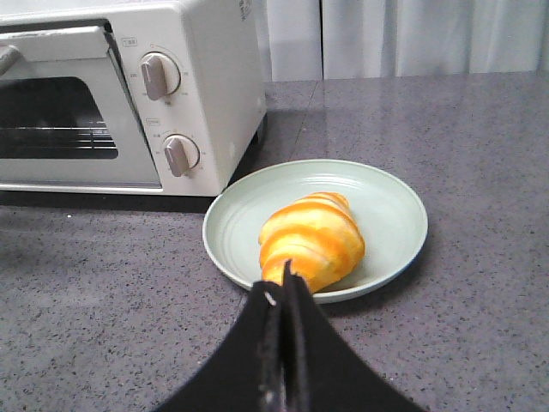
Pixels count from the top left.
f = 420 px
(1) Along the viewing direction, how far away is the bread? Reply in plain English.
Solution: From the viewpoint of this photo, the bread is 302 millimetres away.
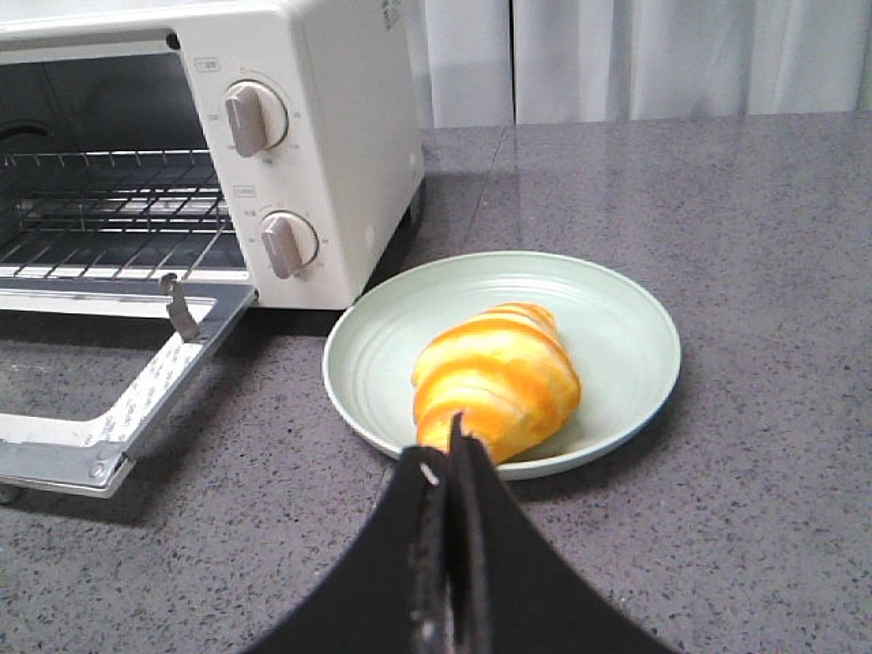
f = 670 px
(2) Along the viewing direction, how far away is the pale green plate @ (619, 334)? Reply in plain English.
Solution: From the viewpoint of this photo, the pale green plate is 397 millimetres away.
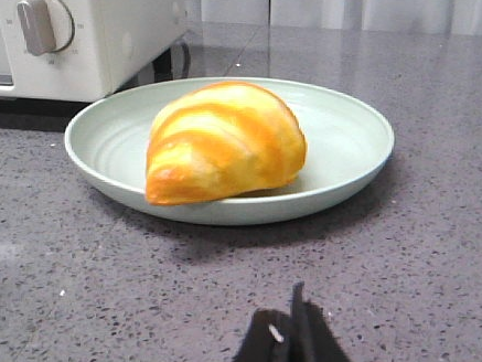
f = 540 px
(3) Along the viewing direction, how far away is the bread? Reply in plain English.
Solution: From the viewpoint of this photo, the bread is 250 millimetres away.
